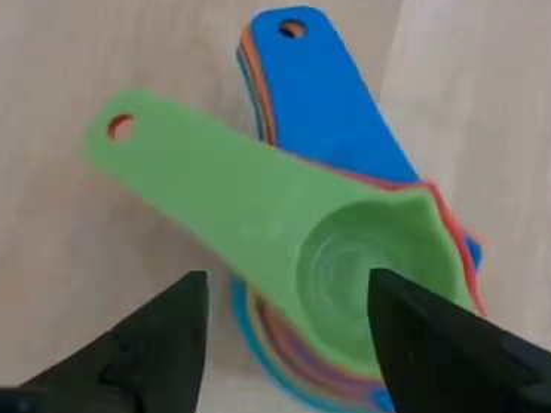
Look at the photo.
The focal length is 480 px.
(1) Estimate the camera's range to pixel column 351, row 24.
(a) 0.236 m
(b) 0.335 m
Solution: a
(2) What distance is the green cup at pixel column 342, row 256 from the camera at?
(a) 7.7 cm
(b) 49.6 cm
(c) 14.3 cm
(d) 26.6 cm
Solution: c
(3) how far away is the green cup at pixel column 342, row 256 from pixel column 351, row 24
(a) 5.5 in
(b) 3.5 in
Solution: a
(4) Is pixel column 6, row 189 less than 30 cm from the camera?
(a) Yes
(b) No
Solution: a
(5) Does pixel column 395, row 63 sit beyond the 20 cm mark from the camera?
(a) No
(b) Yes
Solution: b
